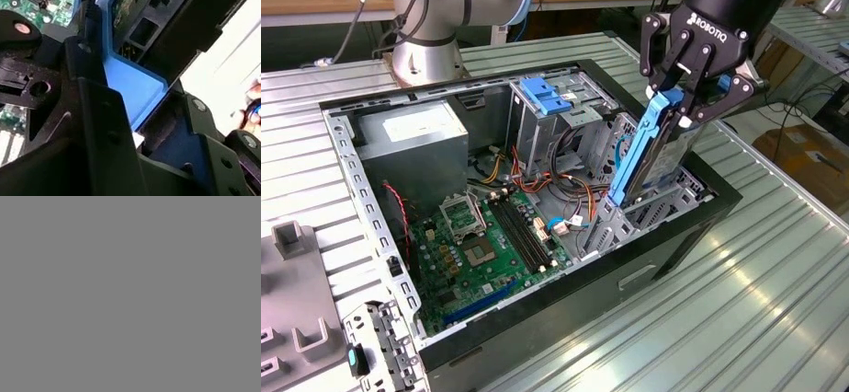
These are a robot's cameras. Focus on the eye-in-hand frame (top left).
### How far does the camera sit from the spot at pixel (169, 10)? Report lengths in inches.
It's about 5.0 in away.

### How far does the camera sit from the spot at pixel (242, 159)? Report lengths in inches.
It's about 4.8 in away.

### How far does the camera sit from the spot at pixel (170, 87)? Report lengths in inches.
It's about 5.4 in away.

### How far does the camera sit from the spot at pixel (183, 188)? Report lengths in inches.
It's about 3.7 in away.

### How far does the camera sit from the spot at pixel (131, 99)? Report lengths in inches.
It's about 5.3 in away.

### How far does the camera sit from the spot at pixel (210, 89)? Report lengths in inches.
It's about 19.8 in away.

